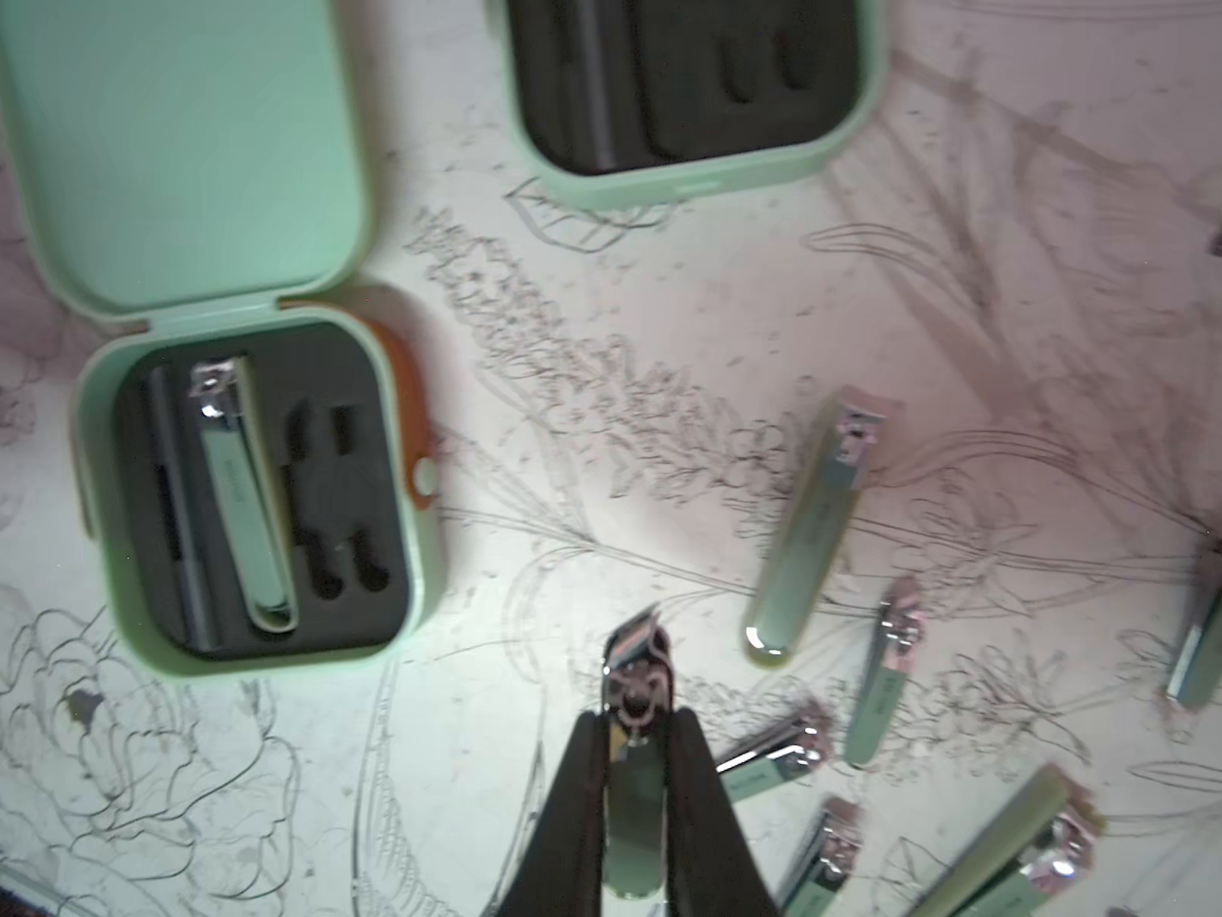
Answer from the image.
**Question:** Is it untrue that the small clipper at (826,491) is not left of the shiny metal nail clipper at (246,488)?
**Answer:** No

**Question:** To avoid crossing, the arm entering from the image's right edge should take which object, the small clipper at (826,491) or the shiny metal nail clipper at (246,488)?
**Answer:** The small clipper

